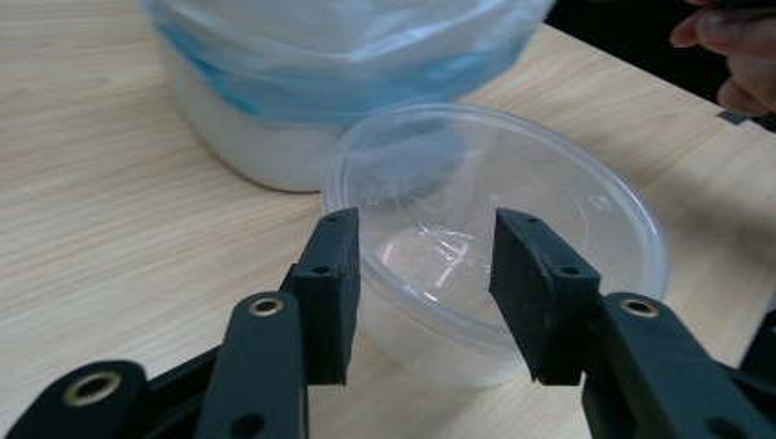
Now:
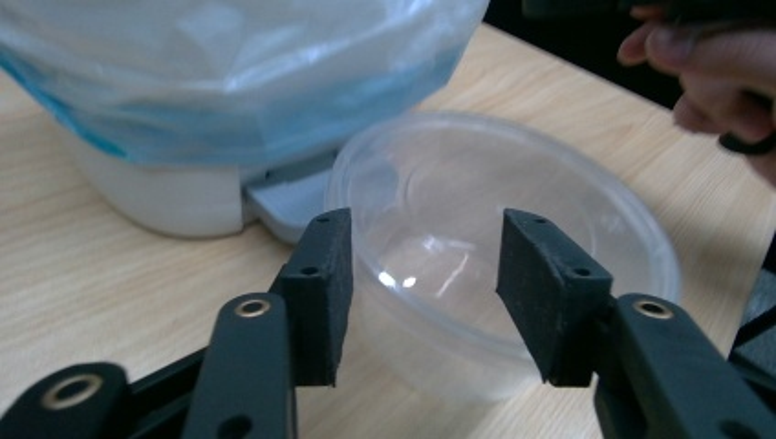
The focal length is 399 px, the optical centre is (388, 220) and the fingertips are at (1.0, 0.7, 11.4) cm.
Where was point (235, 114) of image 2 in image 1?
[351, 82]
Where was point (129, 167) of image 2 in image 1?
[255, 125]
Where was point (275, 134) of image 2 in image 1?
[377, 101]
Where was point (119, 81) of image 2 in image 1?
[273, 50]
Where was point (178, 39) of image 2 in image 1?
[326, 16]
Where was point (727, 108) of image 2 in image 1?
[771, 89]
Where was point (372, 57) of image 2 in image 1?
[462, 38]
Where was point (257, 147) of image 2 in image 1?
[360, 112]
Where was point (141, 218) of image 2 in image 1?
[249, 173]
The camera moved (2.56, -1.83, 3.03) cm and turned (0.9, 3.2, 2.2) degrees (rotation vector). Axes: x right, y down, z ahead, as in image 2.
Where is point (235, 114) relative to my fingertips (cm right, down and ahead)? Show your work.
Same point in image 1: (351, 82)
Lens distortion: small
With the camera's turn undone = (351, 82) rotated by (-0.9, -3.2, -2.2) degrees = (323, 90)
Parallax in x = 323 - 235 = 88 px
Pixels from centre = 323 - 388 = -65 px
Depth = (focal length * move right - pixels from centre * move ahead) / parallax = (399 * 2.56 - (-65) * 3.03) / 88 = (1021.44 - (-196.95)) / 88 = 1218.39 / 88 = 13.8 cm
Right of the camera = (x - centre x) * depth / focal length = (235 - 388) * 13.8 / 399 = -5.3 cm
Down from the camera = (y - centre y) * depth / focal length = (114 - 220) * 13.8 / 399 = -3.7 cm
Offset = (right, down, depth) - fingertips = (-5.3, -3.7, 13.8) - (1.0, 0.7, 11.4) = (-6.3, -4.4, 2.4) cm
Between the fingers? no
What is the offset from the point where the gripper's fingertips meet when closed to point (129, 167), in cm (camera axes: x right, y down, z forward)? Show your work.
Same point in image 1: (255, 125)
Lens distortion: small
With the camera's turn undone = (255, 125) rotated by (-0.9, -3.2, -2.2) degrees = (227, 135)
Parallax in x = 227 - 129 = 98 px
Pixels from centre = 227 - 388 = -161 px
Depth = (focal length * move right - pixels from centre * move ahead) / parallax = (399 * 2.56 - (-161) * 3.03) / 98 = (1021.44 - (-487.83)) / 98 = 1509.27 / 98 = 15.4 cm
Right of the camera = (x - centre x) * depth / focal length = (129 - 388) * 15.4 / 399 = -10.0 cm
Down from the camera = (y - centre y) * depth / focal length = (167 - 220) * 15.4 / 399 = -2.0 cm
Offset = (right, down, depth) - fingertips = (-10.0, -2.0, 15.4) - (1.0, 0.7, 11.4) = (-11.0, -2.7, 4.0) cm
Between the fingers? no
